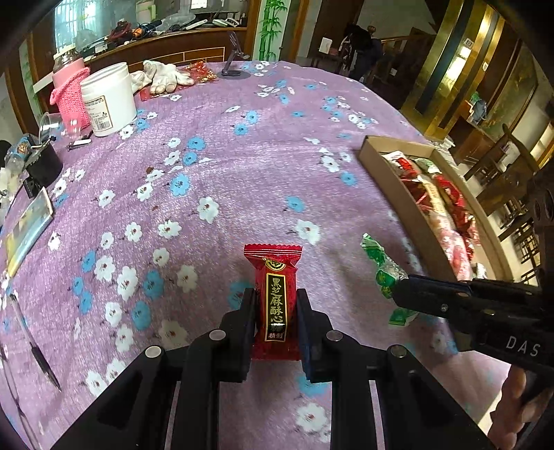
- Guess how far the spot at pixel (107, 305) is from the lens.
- approx. 130 mm
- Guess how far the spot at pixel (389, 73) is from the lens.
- approx. 2108 mm
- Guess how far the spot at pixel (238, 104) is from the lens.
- approx. 297 mm
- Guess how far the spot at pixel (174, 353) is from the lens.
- approx. 70 mm
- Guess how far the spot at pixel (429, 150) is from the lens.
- approx. 302 mm
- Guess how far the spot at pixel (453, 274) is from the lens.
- approx. 159 mm
